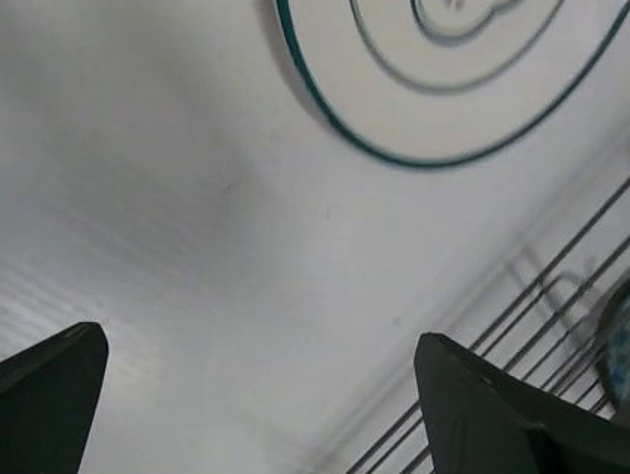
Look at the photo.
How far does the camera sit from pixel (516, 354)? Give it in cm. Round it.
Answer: Approximately 40 centimeters.
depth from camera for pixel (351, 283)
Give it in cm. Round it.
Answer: Approximately 28 centimeters.
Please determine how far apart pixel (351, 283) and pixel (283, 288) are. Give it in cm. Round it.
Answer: Approximately 4 centimeters.
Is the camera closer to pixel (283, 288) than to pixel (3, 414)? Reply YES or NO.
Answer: NO.
